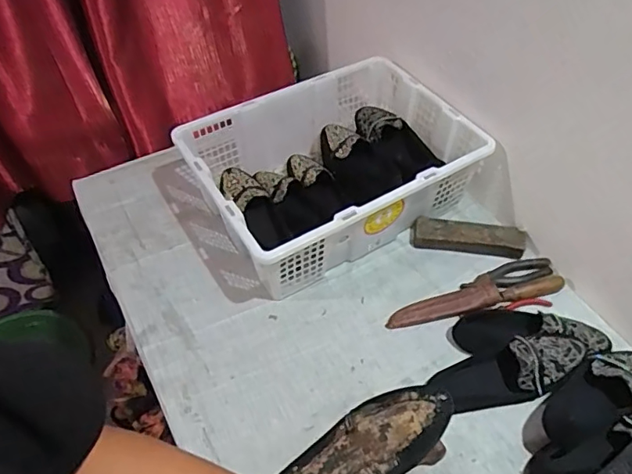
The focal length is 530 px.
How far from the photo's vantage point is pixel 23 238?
1485mm

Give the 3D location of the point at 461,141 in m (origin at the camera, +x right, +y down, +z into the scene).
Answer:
(0.276, -0.181, 0.998)

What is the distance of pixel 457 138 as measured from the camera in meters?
1.005

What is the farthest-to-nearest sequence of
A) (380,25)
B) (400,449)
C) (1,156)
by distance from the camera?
(380,25), (1,156), (400,449)

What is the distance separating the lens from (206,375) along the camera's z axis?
0.835 meters

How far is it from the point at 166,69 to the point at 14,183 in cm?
49.2

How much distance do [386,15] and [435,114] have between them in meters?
0.541

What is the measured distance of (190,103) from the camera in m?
1.395

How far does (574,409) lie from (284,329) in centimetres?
45.1

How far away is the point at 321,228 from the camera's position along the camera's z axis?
809 mm

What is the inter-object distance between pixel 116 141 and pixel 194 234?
48.7 cm

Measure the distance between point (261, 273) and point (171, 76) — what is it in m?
0.680

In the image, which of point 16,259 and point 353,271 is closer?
point 353,271

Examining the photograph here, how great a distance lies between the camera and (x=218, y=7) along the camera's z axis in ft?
4.079

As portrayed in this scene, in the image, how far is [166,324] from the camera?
0.883 m

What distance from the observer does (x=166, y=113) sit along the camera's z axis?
56.81 inches

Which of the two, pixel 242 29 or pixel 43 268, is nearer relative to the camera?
pixel 242 29

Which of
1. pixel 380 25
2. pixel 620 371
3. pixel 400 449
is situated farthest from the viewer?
pixel 380 25

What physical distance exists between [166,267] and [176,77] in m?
0.592

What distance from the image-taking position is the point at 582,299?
3.001ft

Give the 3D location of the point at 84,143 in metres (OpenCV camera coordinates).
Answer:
(-0.580, -0.235, 1.345)

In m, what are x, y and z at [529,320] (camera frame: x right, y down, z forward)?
(0.358, 0.140, 0.884)

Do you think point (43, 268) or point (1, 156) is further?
point (43, 268)
